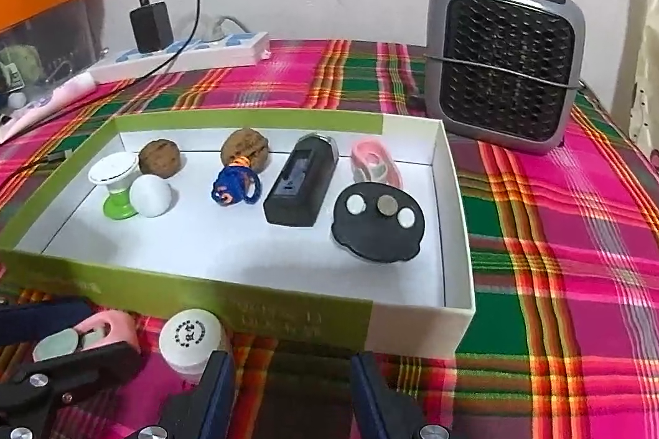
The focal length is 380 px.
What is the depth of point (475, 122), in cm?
23.8
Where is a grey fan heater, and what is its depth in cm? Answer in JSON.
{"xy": [507, 38], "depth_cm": 18.8}
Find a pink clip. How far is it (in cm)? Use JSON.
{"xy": [372, 161], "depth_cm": 21.5}
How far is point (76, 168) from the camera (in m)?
0.23
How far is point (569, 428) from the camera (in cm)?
11.6
